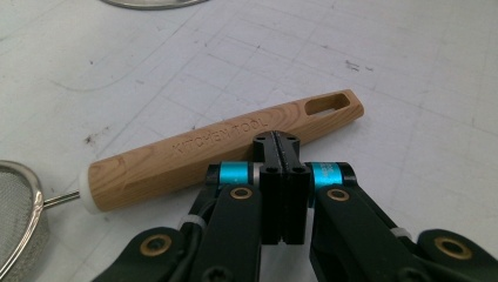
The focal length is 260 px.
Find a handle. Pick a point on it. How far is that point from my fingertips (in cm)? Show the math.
Where the fingertips would meet: pixel (270, 157), depth ≈ 11.4 cm
Handle: pixel (223, 149), depth ≈ 9.7 cm
Ahead = object depth − fingertip depth = 9.7 − 11.4 = -1.7 cm
Right of the fingertips ≈ -1.9 cm
Down from the fingertips ≈ -0.4 cm
Straight-line distance = √(ahead² + right² + down²) = √((-1.7)² + (-1.9)² + (-0.4)²) = 2.6 cm
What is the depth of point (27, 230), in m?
0.10
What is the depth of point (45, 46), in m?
0.17
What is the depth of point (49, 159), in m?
0.12
